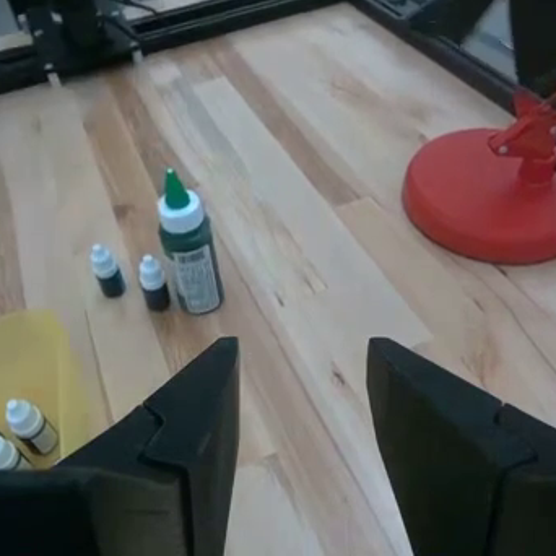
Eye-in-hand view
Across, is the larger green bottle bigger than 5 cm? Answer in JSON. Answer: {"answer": false}
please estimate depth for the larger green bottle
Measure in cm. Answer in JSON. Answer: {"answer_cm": 33.2}
